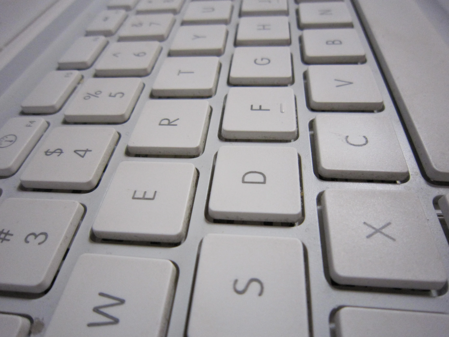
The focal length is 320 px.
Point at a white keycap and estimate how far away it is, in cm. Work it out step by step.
Pixel: (380, 240)
Edge pixels: (321, 202), (446, 278)
Apparent size = sqrt((446 - 321)**2 + (278 - 202)**2) = 146 px
Physical size ~ 2.0 cm
Distance = focal length * physical size / apparent size = 320 * 2.0 / 146 = 4.4 cm
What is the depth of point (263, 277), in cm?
4.2
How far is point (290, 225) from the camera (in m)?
0.047
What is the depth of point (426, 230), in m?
0.043
